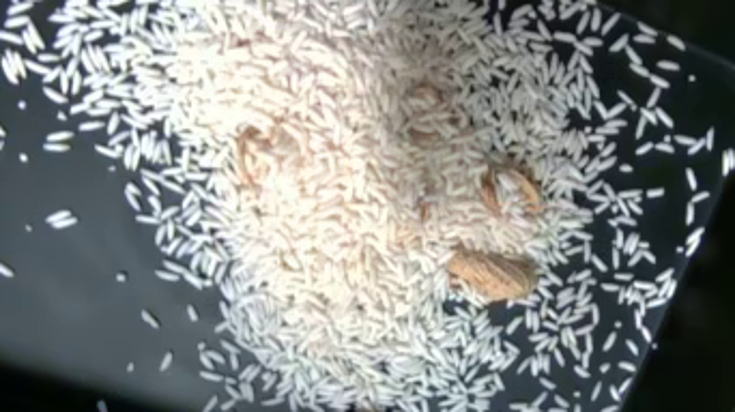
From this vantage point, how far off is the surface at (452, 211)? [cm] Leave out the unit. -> 19.9
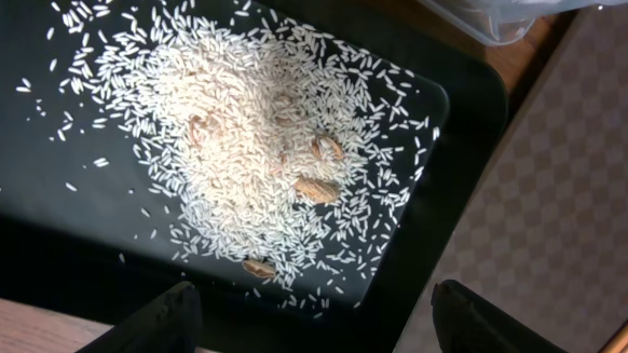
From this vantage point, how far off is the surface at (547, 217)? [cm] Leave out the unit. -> 23.1
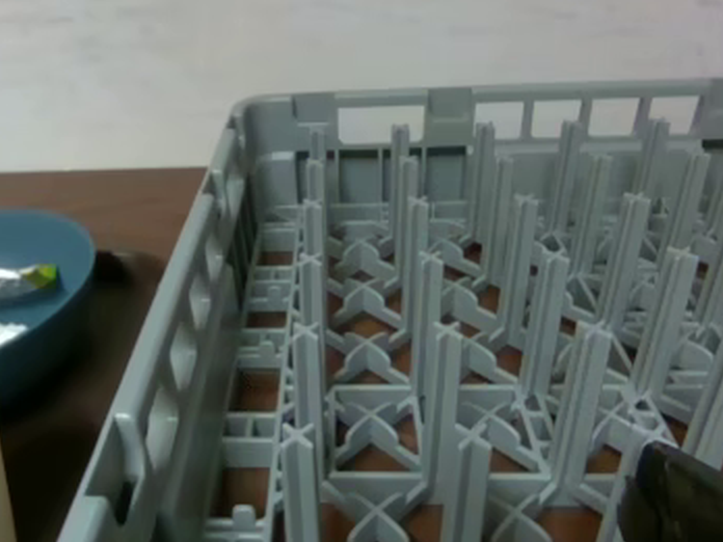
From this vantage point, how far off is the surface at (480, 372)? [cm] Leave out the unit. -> 35.9
